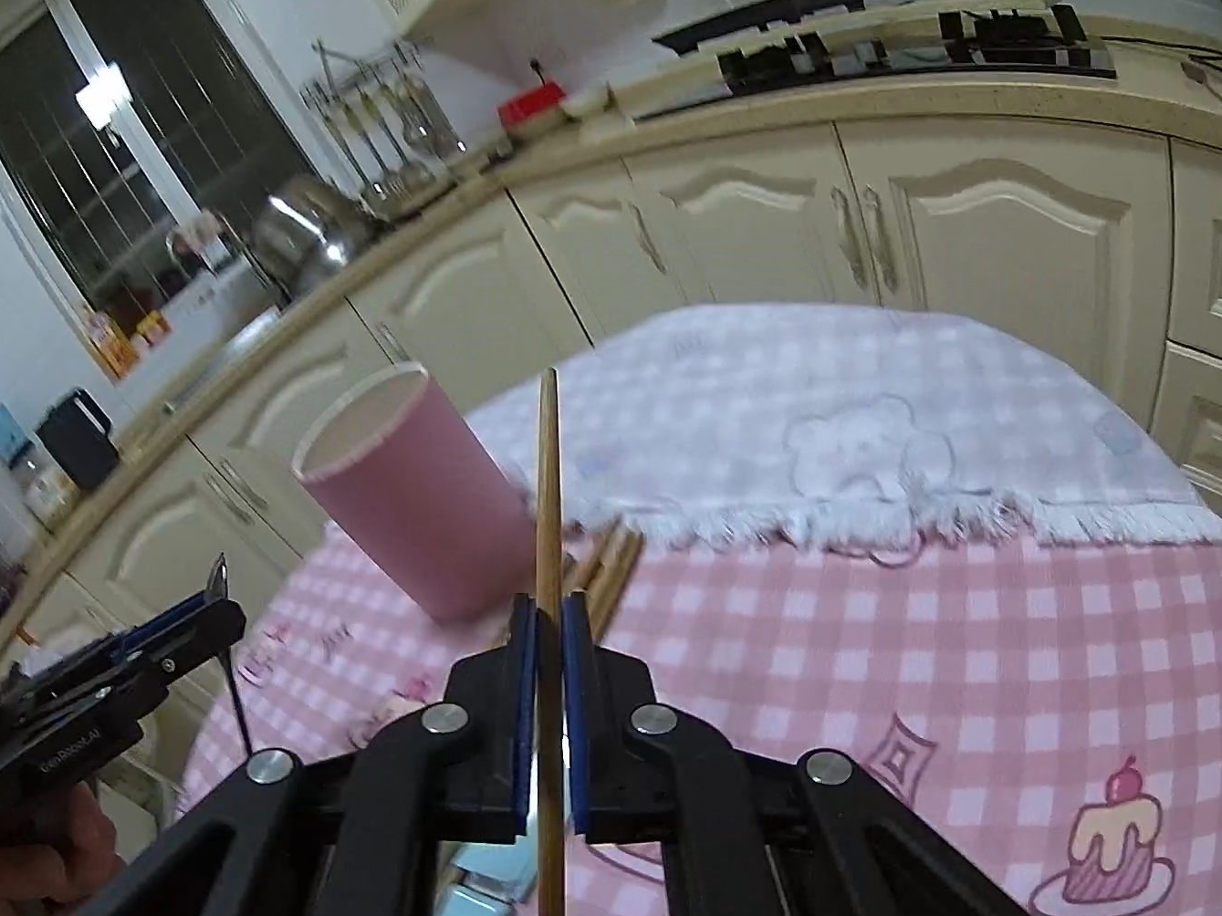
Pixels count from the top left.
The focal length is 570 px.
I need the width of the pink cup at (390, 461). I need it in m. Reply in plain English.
The width across the pink cup at (390, 461) works out to 0.075 metres.
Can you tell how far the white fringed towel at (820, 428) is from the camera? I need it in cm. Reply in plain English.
In this image, the depth of the white fringed towel at (820, 428) is roughly 25.2 centimetres.
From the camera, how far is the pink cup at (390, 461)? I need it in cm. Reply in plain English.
From where the picture was taken, the pink cup at (390, 461) is about 22.7 centimetres away.
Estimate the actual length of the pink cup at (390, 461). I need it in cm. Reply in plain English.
A ruler laid along the pink cup at (390, 461) would read about 13.6 centimetres.
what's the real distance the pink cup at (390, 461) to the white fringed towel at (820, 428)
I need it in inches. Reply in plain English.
distance from the pink cup at (390, 461) to the white fringed towel at (820, 428) is roughly 7.9 inches
